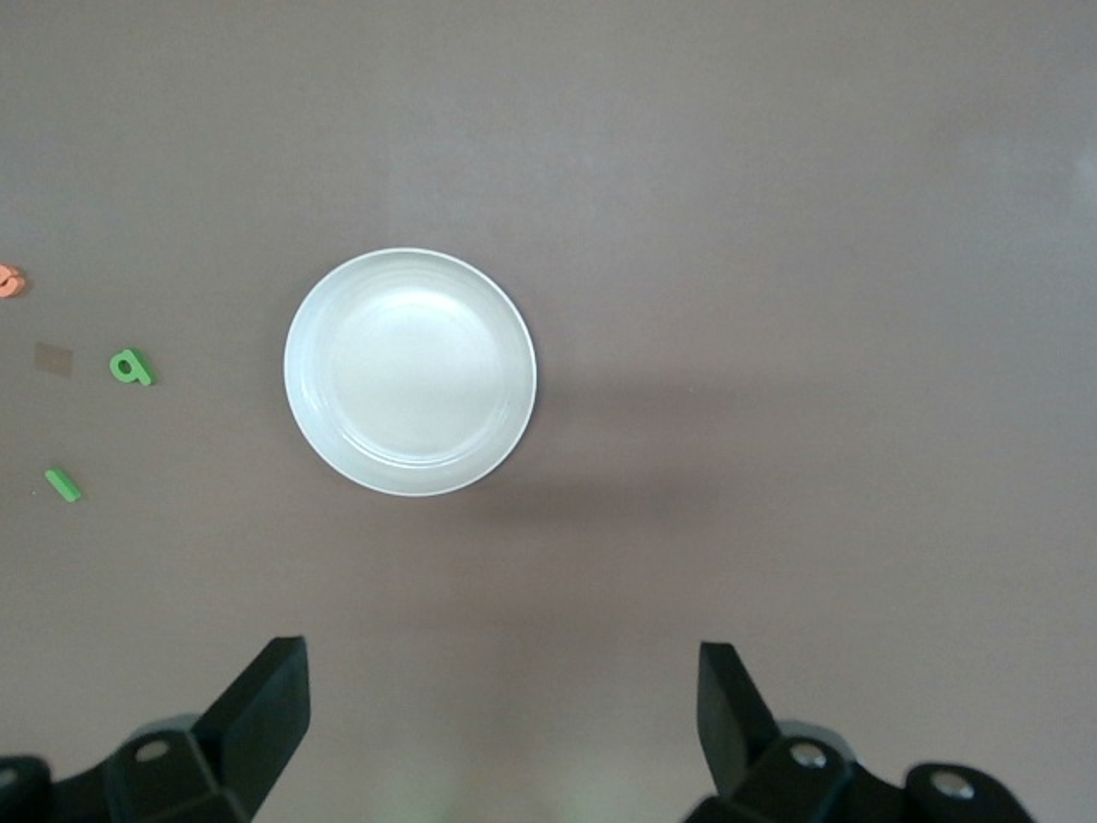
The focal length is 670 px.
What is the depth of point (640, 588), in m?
0.58
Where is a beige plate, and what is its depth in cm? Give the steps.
Position in the image: (412, 372)
Edges: (283, 372), (537, 372)
Apparent size = 537 − 283 = 254 px
True size ≈ 20.0 cm
Distance = focal length × true size ÷ apparent size = 670 × 20.0 ÷ 254 = 52.8 cm
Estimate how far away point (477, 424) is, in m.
0.55
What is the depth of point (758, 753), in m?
0.11
